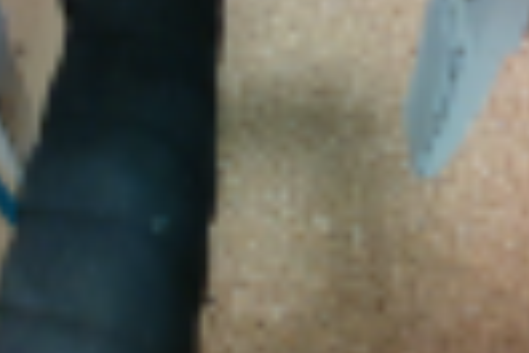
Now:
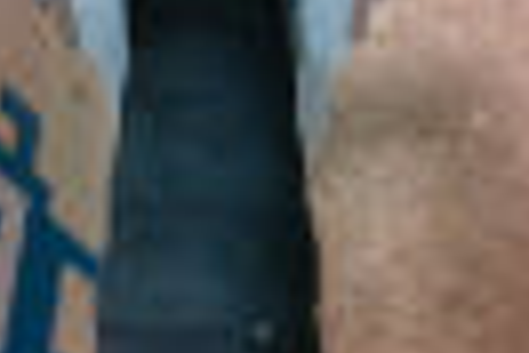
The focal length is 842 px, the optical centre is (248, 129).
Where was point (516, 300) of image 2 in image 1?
out of view
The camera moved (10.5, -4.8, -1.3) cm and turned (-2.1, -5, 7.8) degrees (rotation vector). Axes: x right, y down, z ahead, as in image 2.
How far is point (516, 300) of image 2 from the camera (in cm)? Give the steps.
Match in image 1: out of view, so can't triangulate
Depth ≈ 24.9 cm
